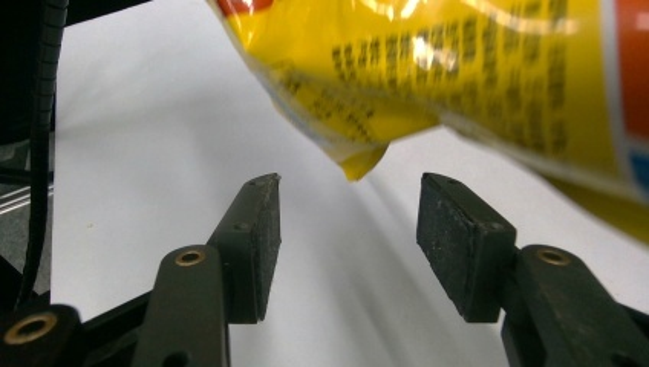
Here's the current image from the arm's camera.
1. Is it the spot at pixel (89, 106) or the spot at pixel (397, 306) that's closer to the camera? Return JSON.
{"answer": "spot at pixel (397, 306)"}
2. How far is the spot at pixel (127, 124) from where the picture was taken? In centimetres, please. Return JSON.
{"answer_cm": 22.9}
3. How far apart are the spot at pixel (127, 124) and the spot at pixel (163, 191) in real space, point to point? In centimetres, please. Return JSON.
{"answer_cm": 7.4}
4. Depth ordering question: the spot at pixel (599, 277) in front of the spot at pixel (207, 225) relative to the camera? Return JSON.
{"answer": true}
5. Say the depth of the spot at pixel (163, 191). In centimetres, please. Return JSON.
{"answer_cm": 19.1}
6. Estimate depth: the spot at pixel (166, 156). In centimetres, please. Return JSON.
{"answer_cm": 20.7}
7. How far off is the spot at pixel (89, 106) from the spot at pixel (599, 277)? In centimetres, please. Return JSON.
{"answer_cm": 32.4}
